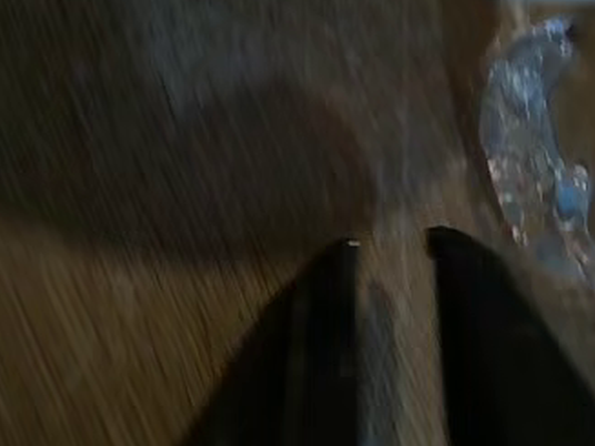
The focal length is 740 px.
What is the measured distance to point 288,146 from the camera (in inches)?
4.57

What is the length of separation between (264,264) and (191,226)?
1.5 cm

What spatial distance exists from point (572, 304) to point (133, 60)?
0.406 ft

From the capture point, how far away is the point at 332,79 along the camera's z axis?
124 millimetres

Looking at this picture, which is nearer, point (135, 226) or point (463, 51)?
point (135, 226)

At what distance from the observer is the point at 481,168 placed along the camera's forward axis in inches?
5.90

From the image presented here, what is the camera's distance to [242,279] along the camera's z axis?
10.9 centimetres

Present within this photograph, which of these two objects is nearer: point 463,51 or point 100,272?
point 100,272

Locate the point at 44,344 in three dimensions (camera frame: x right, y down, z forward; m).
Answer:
(-0.029, 0.014, 0.089)

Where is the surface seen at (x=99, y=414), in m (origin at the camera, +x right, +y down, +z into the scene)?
(-0.024, 0.023, 0.092)

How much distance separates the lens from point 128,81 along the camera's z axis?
3.77 inches

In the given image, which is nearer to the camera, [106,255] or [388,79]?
[106,255]

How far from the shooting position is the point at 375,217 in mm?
128

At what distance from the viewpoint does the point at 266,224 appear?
112 millimetres

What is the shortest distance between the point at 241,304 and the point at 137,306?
0.055 feet

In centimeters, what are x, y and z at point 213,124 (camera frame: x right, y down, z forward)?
(-1.2, -1.4, 10.6)

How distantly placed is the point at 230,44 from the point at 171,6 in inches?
0.44

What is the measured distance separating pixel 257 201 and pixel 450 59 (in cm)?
6.5

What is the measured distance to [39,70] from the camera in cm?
8.8

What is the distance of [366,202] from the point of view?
0.127m
